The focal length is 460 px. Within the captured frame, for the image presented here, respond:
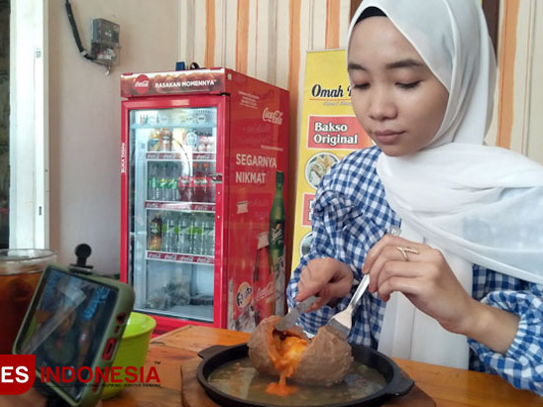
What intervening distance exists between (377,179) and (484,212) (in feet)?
1.18

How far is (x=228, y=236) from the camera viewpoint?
3006 mm

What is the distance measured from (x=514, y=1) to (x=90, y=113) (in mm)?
2990

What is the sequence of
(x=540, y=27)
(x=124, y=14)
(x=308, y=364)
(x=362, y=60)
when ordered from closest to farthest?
(x=308, y=364), (x=362, y=60), (x=540, y=27), (x=124, y=14)

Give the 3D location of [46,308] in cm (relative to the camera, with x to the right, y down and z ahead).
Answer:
(-31, 15, 67)

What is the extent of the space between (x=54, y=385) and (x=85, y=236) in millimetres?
2903

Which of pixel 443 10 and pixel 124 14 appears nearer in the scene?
pixel 443 10

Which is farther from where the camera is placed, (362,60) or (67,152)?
(67,152)

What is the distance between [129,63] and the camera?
3670 millimetres

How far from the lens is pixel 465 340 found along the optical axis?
108cm

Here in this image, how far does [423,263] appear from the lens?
2.70 ft

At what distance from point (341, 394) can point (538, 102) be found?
9.61 ft

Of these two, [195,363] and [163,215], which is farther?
[163,215]

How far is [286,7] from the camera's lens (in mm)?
3767

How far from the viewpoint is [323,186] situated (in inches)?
56.3

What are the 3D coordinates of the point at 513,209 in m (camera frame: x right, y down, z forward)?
(0.54, 0.01, 0.99)

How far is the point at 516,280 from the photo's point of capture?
1.04 m

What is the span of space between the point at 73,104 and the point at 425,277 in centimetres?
297

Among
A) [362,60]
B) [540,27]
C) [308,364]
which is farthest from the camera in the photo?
[540,27]

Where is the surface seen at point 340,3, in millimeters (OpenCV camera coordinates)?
(533, -1543, 3542)

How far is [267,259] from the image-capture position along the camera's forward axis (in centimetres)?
349

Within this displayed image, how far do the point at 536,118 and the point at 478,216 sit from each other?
2.41 m

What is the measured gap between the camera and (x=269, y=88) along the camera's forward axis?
3387 millimetres
